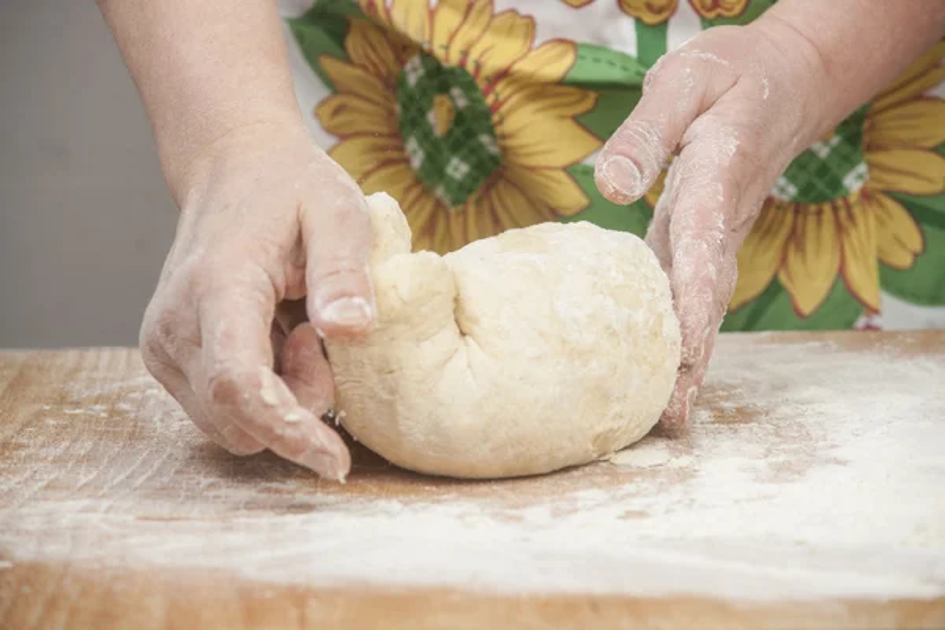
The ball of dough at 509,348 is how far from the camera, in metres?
Around 0.800 m.
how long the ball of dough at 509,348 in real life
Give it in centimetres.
It comes to about 16.5 cm.
